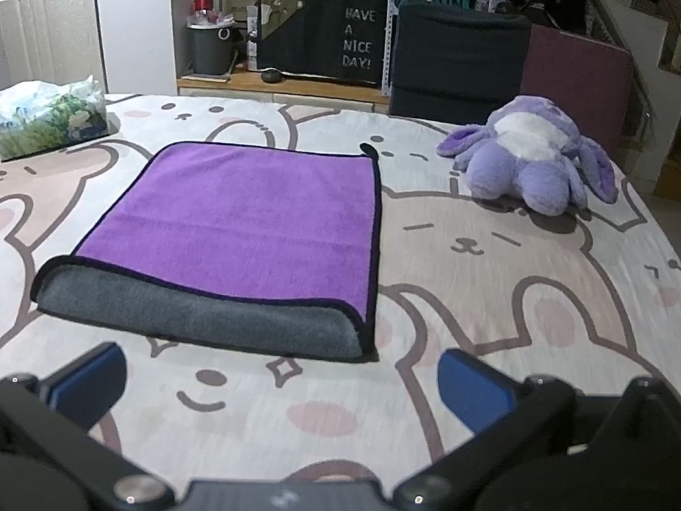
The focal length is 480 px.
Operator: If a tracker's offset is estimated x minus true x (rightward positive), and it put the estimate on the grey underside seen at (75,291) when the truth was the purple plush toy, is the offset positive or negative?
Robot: negative
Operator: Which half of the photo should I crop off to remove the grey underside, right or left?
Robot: left
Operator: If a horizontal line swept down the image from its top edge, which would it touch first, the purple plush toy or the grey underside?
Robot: the purple plush toy
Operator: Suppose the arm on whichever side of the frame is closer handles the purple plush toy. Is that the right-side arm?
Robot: yes
